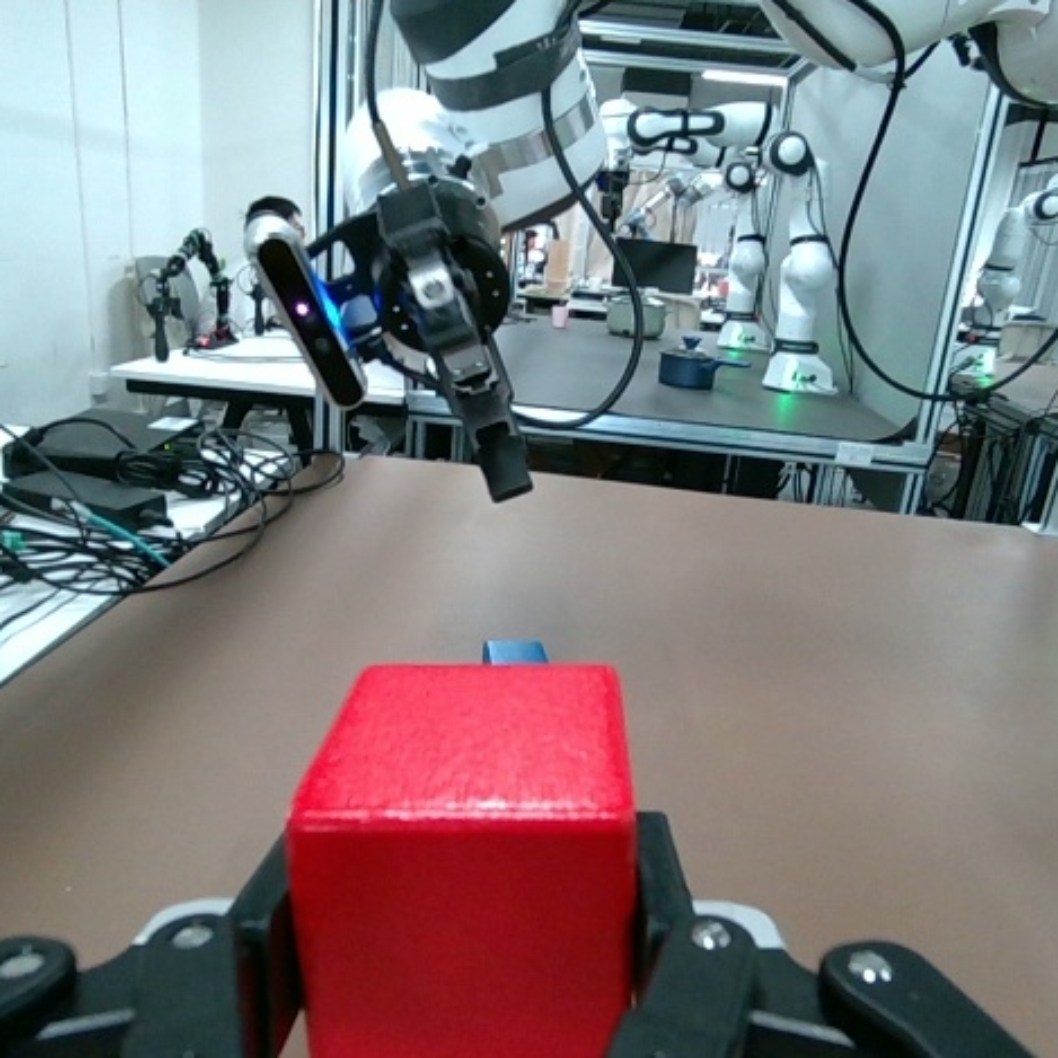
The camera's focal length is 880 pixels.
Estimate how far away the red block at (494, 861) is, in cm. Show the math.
Actual span ~ 4.8 cm
Endpoints: (289, 861), (635, 861)
Span in pixels = 635 - 289 = 346 px
Distance from the camera = focal length * actual span / span in pixels = 880 * 4.8 / 346 = 12.2 cm
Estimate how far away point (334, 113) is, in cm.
130.0
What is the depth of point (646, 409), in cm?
221.0
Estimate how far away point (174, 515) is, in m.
1.111
